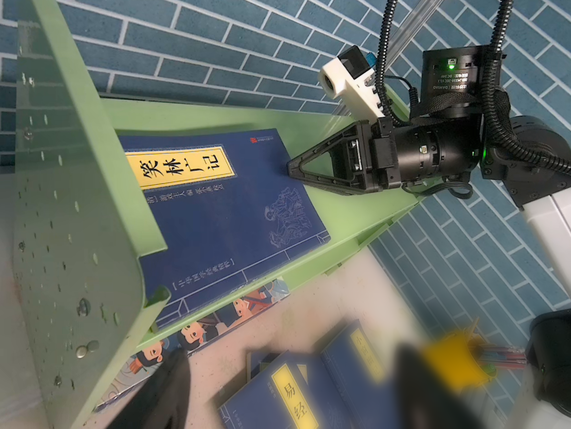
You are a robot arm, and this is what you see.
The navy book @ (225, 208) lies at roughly 9.8in from the camera.
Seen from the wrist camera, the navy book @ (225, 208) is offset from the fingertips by 2.0in to the left.
